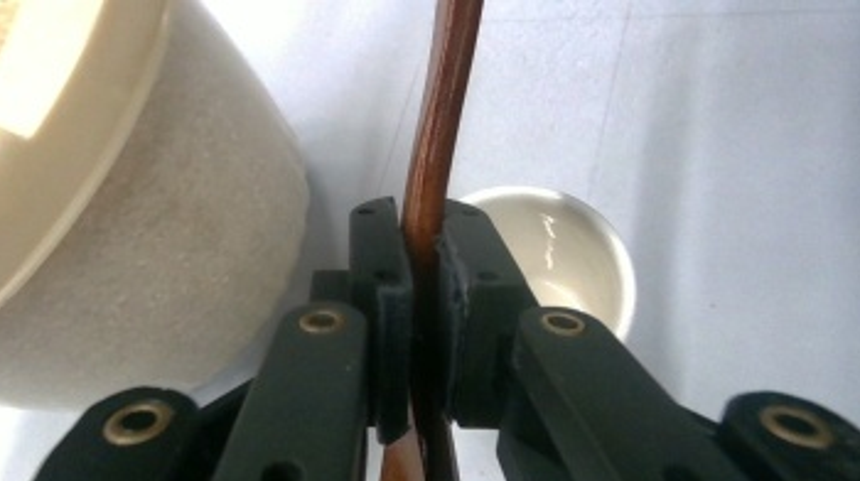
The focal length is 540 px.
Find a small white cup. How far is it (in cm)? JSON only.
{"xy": [566, 246], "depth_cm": 15.6}
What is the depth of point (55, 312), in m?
0.145
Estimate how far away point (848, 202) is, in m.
0.181
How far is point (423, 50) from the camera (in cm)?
26.8
